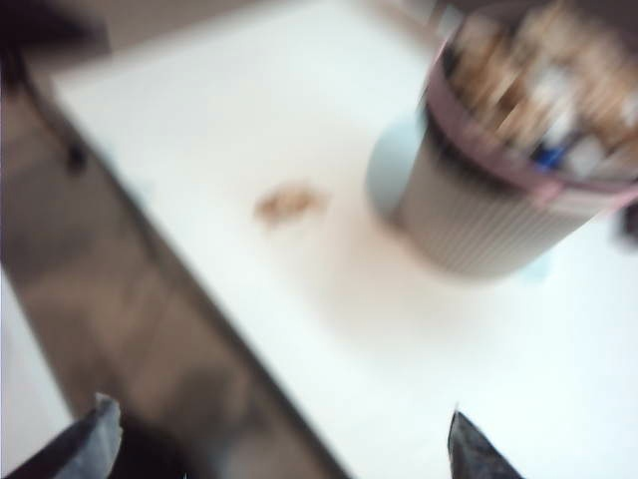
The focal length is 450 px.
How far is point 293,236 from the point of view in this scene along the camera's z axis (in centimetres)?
61.8

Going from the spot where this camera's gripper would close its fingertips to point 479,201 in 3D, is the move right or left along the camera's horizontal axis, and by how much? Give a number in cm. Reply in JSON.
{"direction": "right", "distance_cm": 15.7}

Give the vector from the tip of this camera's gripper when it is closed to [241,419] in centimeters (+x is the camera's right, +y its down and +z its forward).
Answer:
(-19.8, 41.5, 103.8)

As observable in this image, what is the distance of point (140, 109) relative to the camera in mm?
715

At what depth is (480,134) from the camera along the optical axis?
1.376 feet

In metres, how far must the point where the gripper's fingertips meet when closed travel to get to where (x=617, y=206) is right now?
0.384

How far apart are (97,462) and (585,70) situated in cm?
51.3

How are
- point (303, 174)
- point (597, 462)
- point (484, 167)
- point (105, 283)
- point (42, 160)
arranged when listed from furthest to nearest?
point (42, 160) → point (105, 283) → point (303, 174) → point (597, 462) → point (484, 167)

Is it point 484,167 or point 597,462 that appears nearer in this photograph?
point 484,167

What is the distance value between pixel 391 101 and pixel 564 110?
1.255 feet

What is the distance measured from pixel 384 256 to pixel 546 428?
273 millimetres

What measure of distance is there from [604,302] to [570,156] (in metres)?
0.293

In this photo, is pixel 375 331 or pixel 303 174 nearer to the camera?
pixel 375 331

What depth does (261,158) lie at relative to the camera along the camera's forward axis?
0.688 m

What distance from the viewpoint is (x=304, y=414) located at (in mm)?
498

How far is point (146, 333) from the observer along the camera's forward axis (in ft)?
4.041

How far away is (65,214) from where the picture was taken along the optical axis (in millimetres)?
1410

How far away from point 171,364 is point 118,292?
0.274m

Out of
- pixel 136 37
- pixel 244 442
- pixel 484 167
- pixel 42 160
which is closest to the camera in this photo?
pixel 484 167

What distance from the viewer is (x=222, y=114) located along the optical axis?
2.388 ft

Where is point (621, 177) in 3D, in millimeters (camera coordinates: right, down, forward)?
(262, -54, 402)

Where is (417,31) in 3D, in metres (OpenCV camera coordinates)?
(0.182, -0.407, 0.898)

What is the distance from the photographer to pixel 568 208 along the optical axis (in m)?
0.385

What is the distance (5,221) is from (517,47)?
1.484 meters

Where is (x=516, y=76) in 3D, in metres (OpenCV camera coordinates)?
(0.177, -0.149, 0.419)

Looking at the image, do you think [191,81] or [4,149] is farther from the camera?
[4,149]

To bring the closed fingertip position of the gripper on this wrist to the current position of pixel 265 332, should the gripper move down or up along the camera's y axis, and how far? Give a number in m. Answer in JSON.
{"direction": "down", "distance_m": 0.076}
